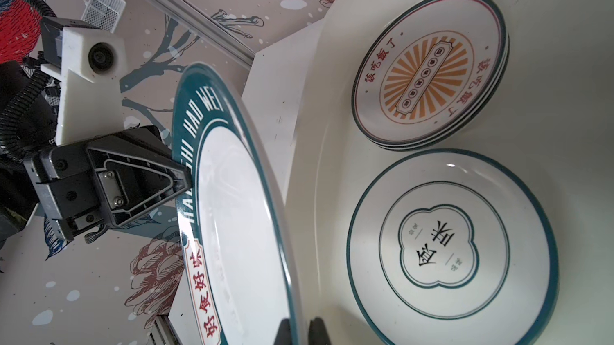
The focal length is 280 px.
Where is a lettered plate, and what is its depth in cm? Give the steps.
Pixel: (452, 252)
Opposite edges: (347, 260), (556, 260)
Apparent size = 556 - 347 = 209 px
Actual size ≈ 18.5 cm
Distance from the camera = focal length * actual size / apparent size = 280 * 18.5 / 209 = 24.8 cm
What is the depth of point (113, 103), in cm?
22.3
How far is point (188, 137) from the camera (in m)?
0.174
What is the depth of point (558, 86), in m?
0.240
